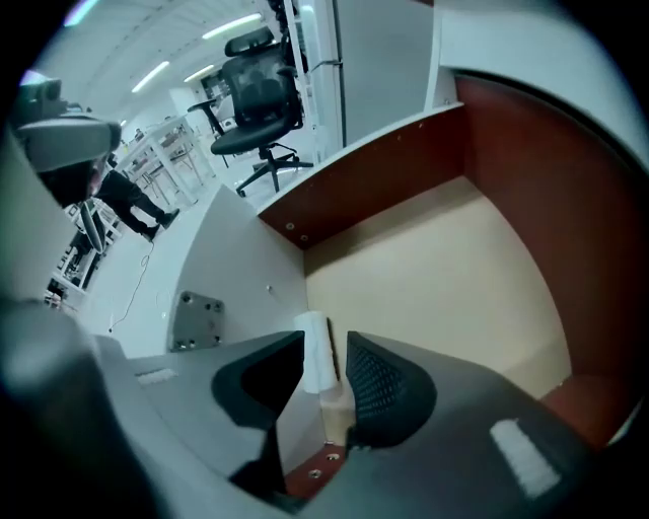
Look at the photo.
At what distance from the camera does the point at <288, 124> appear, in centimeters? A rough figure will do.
64 centimeters.
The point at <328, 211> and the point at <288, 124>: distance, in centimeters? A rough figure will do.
About 81 centimeters.
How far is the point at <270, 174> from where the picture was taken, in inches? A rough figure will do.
48 inches or so.
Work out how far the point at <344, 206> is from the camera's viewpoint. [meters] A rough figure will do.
It's roughly 0.19 meters from the lens.
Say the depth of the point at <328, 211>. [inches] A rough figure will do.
It's about 8 inches away.
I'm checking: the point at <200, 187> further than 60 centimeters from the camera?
Yes.
